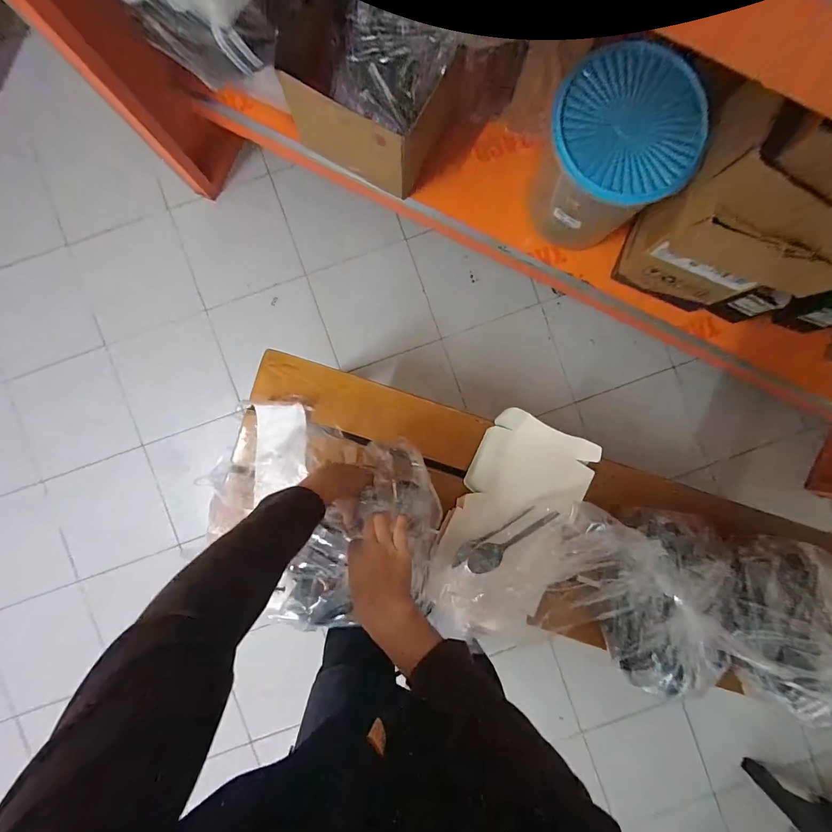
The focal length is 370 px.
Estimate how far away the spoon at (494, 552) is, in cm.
55.7
